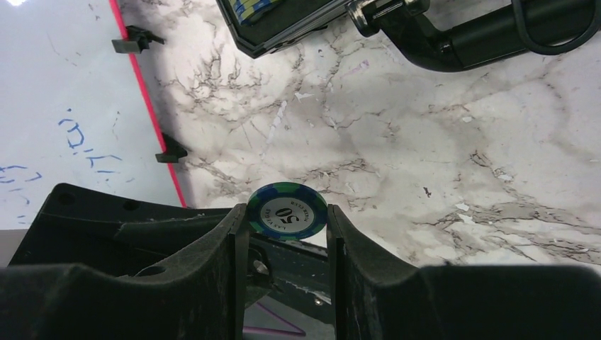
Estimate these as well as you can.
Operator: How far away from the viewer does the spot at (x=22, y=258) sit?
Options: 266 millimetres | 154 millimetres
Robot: 154 millimetres
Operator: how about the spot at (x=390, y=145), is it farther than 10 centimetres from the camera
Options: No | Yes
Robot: Yes
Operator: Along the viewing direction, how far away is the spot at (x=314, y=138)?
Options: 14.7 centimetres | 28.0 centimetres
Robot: 28.0 centimetres
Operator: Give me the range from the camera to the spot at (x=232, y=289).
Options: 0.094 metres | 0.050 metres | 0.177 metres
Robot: 0.094 metres
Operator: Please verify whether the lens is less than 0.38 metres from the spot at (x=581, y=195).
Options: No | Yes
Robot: Yes
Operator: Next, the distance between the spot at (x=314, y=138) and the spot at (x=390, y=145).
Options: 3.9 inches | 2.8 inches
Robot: 2.8 inches
